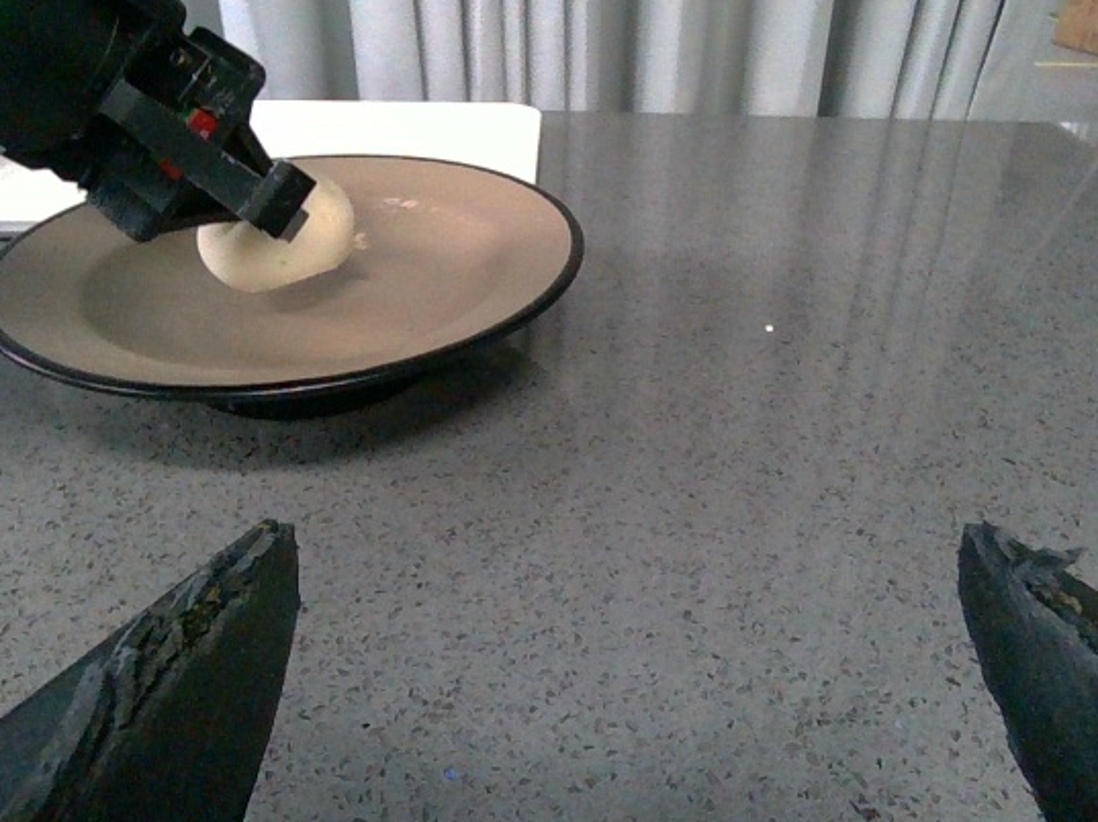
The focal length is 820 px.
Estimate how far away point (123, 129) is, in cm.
24.9
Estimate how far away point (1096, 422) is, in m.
0.30
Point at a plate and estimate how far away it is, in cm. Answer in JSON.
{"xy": [444, 262], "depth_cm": 36.2}
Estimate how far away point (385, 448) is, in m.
0.28
